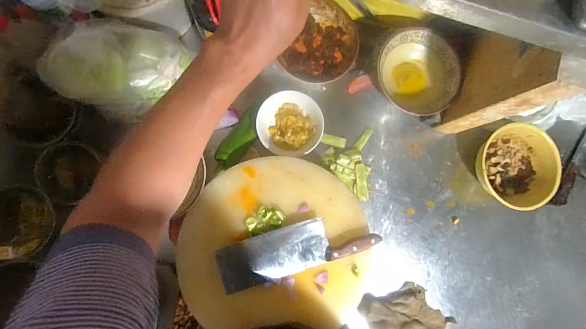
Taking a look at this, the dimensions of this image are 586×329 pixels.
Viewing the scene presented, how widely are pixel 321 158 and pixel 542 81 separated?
1.378 ft

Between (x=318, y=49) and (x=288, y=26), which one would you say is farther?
(x=318, y=49)

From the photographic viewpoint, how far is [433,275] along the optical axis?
28.89 inches

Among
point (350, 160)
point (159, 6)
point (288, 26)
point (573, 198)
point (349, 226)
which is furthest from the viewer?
point (573, 198)

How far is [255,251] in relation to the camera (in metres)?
0.611

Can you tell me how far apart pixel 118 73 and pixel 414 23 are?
2.079ft

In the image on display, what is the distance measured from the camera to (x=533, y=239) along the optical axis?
0.781 meters

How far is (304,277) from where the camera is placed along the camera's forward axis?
0.625 m

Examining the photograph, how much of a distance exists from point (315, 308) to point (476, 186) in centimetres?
50.6

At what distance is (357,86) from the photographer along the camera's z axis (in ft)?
2.396

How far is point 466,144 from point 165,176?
75.5 centimetres

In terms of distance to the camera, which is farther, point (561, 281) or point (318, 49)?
point (561, 281)

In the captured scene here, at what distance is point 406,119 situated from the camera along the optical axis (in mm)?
753

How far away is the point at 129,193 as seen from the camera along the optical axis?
1.057 ft

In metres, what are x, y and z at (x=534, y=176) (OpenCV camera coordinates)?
(0.599, 0.030, 0.744)

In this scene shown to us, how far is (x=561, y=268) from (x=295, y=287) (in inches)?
27.86

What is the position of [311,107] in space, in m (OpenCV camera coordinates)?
(0.042, -0.131, 0.688)

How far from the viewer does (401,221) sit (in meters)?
0.731

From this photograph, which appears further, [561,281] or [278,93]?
[561,281]

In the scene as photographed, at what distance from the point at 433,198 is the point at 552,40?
1.416 feet

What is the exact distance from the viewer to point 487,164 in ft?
2.528

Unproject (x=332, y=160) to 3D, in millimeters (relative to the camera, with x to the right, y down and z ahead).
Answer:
(93, -9, 709)

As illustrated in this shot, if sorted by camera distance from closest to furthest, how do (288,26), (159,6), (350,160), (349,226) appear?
(288,26) → (159,6) → (349,226) → (350,160)
